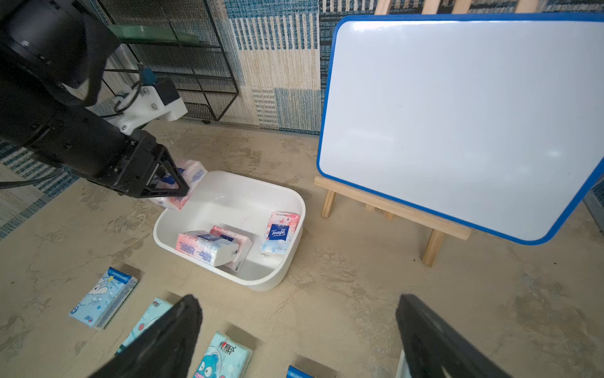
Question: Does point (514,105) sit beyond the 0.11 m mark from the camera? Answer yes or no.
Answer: Yes

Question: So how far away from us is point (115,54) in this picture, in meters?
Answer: Somewhere near 0.646 m.

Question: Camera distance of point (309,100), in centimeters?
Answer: That's 55.6 cm.

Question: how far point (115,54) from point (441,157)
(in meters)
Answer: Around 0.900 m, point to point.

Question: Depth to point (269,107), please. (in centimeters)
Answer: 61.1 cm or so.

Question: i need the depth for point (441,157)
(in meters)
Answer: 0.270 m.

